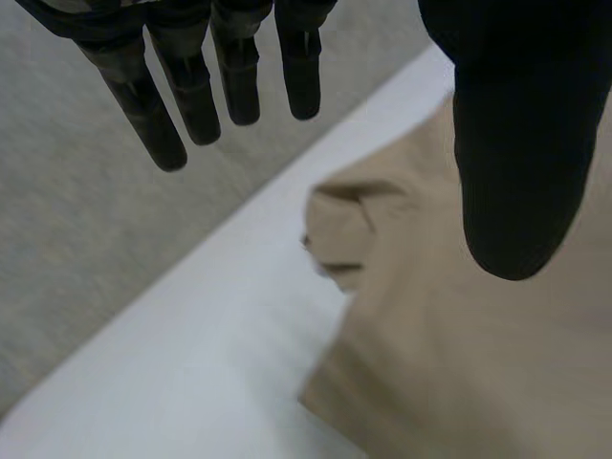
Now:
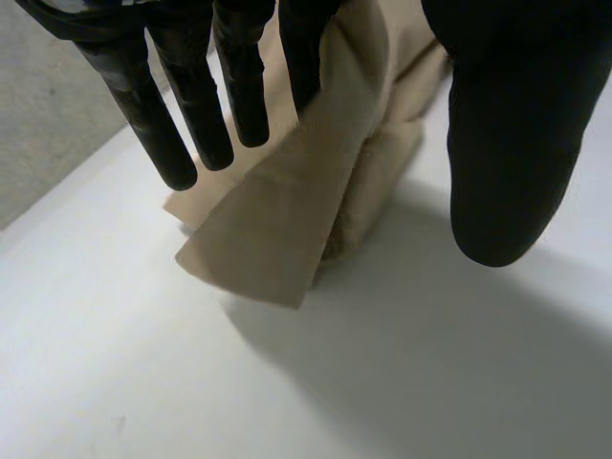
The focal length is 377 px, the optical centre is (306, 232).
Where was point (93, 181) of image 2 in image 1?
[169, 321]
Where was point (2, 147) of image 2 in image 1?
[81, 283]
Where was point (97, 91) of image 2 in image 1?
[163, 230]
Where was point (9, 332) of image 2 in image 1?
out of view
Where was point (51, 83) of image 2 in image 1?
[128, 227]
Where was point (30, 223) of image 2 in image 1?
[107, 357]
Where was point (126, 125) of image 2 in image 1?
[185, 257]
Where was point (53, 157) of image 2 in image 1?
[121, 288]
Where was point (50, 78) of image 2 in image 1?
[127, 223]
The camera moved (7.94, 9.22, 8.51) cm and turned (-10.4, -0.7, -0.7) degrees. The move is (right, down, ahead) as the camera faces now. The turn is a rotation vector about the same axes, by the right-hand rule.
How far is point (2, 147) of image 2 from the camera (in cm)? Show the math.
Match in image 1: (81, 283)
Lens distortion: small
Without the rotation = (81, 283) rotated by (10.4, 0.7, 0.7) degrees = (89, 211)
Disparity in x = 89 - 2 = 87 px
Pixels from centre = 89 - 306 = -217 px
Depth = (focal length * move right - pixels from centre * move ahead) / disparity = (377 * 7.94 - (-217) * 8.51) / 87 = (2993.38 - (-1846.67)) / 87 = 4840.05 / 87 = 55.6 cm
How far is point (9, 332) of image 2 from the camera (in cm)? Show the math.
Match in image 1: out of view, so can't triangulate
Depth by eye ≈ 27.3 cm
